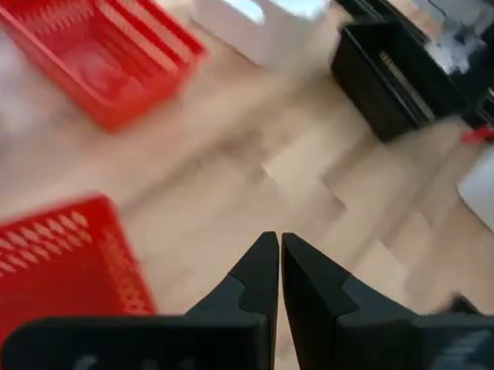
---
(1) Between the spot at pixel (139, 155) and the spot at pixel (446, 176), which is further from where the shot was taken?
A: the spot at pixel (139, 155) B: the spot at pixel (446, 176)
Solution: B
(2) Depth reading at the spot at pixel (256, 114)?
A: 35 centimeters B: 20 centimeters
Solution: A
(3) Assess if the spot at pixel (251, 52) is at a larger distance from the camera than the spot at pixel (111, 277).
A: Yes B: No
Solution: A
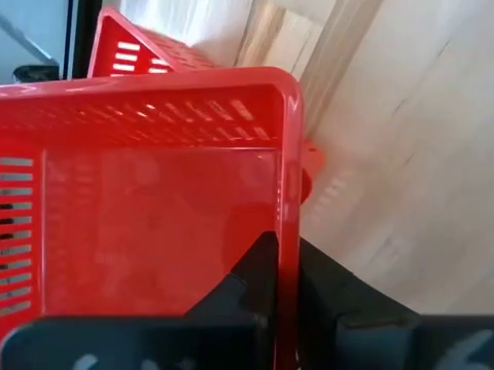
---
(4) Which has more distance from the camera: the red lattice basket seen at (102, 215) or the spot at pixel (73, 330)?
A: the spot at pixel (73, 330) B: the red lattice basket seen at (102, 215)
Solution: B
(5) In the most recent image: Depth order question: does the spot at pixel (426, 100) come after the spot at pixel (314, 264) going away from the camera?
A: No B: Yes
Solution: B
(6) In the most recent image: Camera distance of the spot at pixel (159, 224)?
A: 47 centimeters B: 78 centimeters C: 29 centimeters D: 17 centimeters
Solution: D
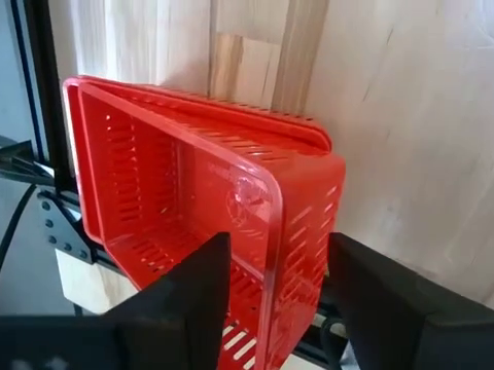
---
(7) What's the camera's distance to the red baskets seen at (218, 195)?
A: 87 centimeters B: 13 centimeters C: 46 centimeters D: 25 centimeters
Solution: D
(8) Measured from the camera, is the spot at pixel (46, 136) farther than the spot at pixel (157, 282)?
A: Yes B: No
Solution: A
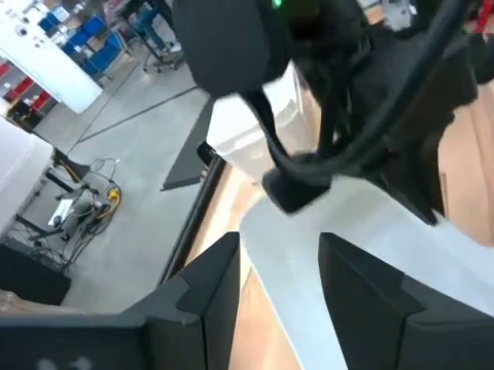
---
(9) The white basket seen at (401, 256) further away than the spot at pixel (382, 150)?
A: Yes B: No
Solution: A
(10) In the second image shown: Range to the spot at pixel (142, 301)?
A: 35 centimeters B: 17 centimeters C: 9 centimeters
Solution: B
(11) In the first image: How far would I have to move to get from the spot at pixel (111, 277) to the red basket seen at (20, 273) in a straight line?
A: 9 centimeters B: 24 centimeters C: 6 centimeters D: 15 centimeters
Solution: C
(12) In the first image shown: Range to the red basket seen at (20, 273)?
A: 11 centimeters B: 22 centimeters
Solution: B
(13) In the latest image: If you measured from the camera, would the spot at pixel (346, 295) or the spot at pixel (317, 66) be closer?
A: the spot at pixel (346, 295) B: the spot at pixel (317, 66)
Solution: A
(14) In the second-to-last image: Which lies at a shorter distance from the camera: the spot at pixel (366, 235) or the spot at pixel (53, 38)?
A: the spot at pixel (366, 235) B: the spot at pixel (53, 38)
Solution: A
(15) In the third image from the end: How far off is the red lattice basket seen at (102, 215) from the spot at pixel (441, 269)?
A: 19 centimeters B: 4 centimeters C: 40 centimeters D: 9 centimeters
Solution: A
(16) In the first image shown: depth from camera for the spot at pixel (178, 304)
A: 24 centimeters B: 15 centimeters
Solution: A
